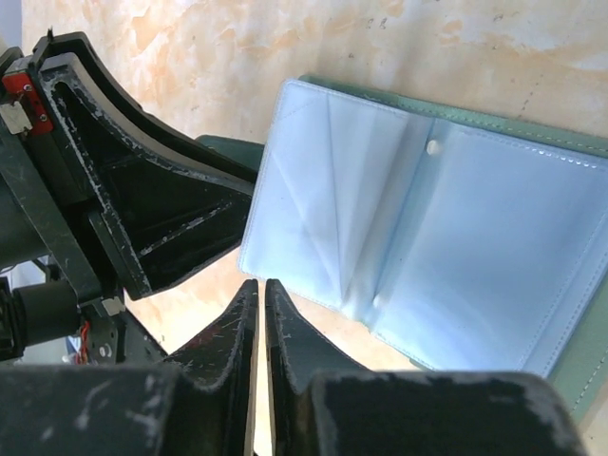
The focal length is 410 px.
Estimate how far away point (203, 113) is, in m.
0.272
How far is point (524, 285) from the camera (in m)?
0.148
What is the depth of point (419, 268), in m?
0.175
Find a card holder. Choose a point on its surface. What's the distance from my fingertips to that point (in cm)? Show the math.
Where the fingertips would meet: pixel (262, 287), depth ≈ 14.9 cm
Card holder: pixel (440, 225), depth ≈ 16.7 cm
Ahead = object depth - fingertip depth = 16.7 - 14.9 = 1.8 cm
Right of the fingertips ≈ 7.2 cm
Down from the fingertips ≈ -2.3 cm
Distance = √(ahead² + right² + down²) = √(1.8² + 7.2² + (-2.3)²) = 7.8 cm
